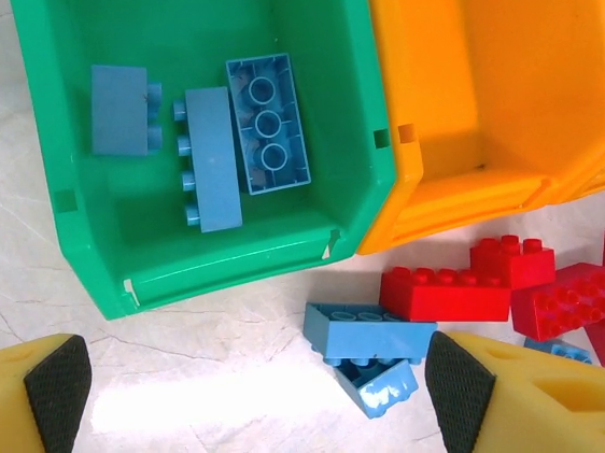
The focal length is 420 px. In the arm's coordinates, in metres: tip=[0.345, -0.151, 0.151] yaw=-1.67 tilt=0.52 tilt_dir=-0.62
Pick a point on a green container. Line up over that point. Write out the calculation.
Green container: at (217, 259)
Going straight down, the gripper lands at: (198, 277)
Gap right in the picture ≈ 0.007 m
Gap up in the picture ≈ 0.008 m
Picture right, in the arm's axes = (cos(yaw), sin(yaw)) = (cos(-1.67), sin(-1.67)) = (-0.099, -0.995)
Picture up, in the arm's axes = (-sin(yaw), cos(yaw)) = (0.995, -0.099)
Move = gap right × picture right + gap up × picture up = 0.007 × (-0.099, -0.995) + 0.008 × (0.995, -0.099) = (0.007, -0.008) m
Goal = tip + move = (0.345, -0.151) + (0.007, -0.008) = (0.352, -0.159) m
Length of the move = √(0.007² + (-0.008)²) = 0.011 m
Lined up to begin with (within 0.02 m)? 0.011 < 0.02, so yes
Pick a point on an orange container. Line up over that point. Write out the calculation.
Orange container: at (454, 66)
Going straight down, the gripper lands at: (198, 277)
Gap right in the picture ≈ 0.158 m
Gap up in the picture ≈ 0.110 m
Picture right, in the arm's axes = (cos(yaw), sin(yaw)) = (cos(-1.67), sin(-1.67)) = (-0.099, -0.995)
Picture up, in the arm's axes = (-sin(yaw), cos(yaw)) = (0.995, -0.099)
Move = gap right × picture right + gap up × picture up = 0.158 × (-0.099, -0.995) + 0.110 × (0.995, -0.099) = (0.094, -0.168) m
Goal = tip + move = (0.345, -0.151) + (0.094, -0.168) = (0.439, -0.319) m
Length of the move = √(0.094² + (-0.168)²) = 0.193 m
Lined up to begin with (within 0.02 m)? 0.193 ≥ 0.02, so no
